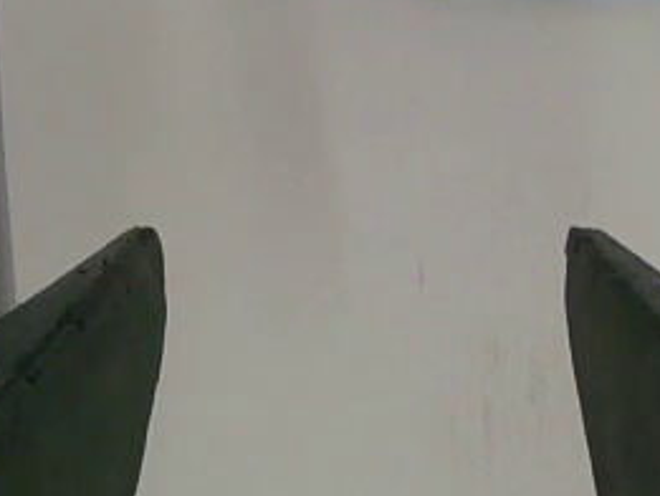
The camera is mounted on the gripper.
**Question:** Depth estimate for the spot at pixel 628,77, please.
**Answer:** 26.4 cm

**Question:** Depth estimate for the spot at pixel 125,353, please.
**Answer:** 12.9 cm

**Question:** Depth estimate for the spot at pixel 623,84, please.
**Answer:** 26.5 cm

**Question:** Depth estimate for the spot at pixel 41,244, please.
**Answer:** 38.9 cm

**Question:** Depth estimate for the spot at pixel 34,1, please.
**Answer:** 37.9 cm

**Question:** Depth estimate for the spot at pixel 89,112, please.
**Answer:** 37.0 cm

